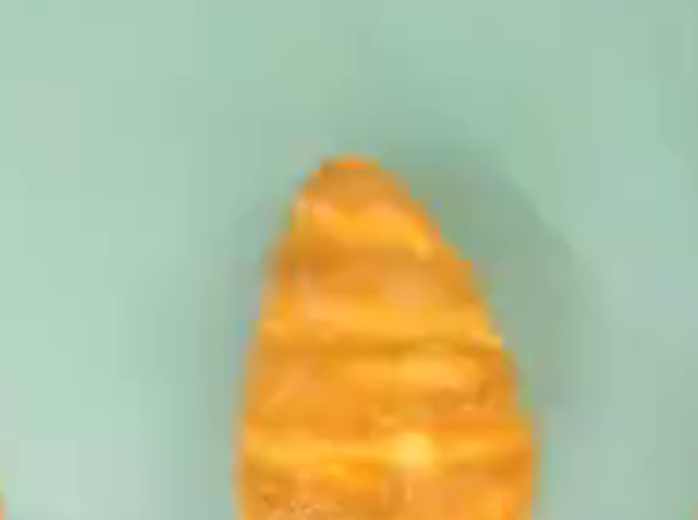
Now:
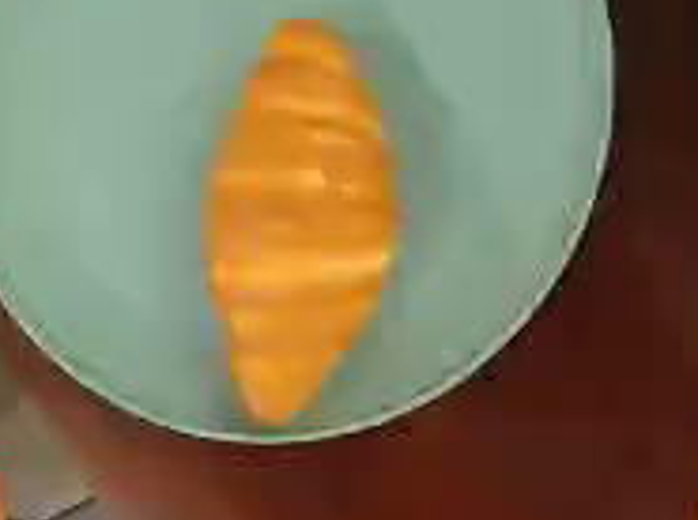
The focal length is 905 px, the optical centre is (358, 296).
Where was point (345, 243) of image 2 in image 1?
out of view
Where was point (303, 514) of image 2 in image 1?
out of view
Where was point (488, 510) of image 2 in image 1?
out of view
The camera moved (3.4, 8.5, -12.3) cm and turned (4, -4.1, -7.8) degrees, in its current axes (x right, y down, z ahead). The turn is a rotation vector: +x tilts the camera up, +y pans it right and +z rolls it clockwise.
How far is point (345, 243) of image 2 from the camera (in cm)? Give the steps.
In image 1: out of view, so can't triangulate
Depth by eye ≈ 30.8 cm
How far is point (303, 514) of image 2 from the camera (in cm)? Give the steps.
In image 1: out of view, so can't triangulate
Depth by eye ≈ 35.7 cm
